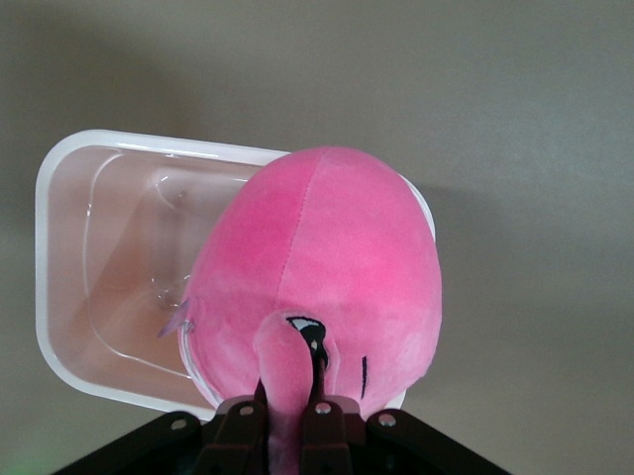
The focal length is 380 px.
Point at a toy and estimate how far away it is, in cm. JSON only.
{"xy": [318, 262], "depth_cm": 18.5}
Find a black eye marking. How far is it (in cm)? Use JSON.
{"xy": [364, 360], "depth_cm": 18.6}
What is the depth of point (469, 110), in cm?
39.8
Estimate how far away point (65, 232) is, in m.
0.343
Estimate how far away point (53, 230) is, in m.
0.330
